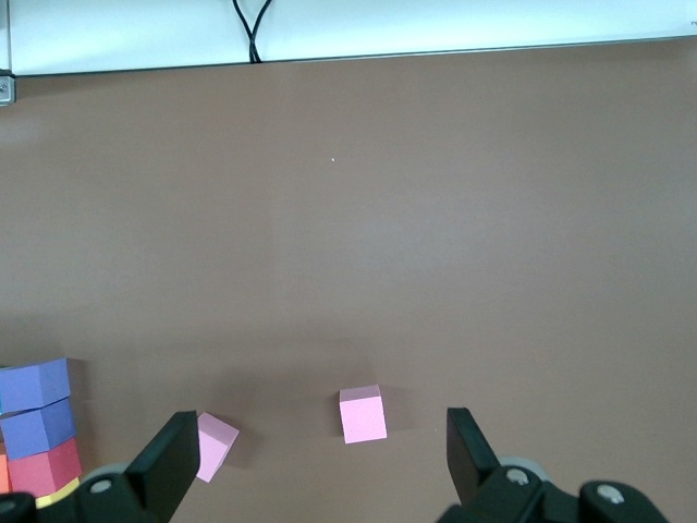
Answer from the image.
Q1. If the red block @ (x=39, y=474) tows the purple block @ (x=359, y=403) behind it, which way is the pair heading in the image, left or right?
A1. left

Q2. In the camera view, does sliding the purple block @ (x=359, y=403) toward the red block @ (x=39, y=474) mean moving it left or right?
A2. left

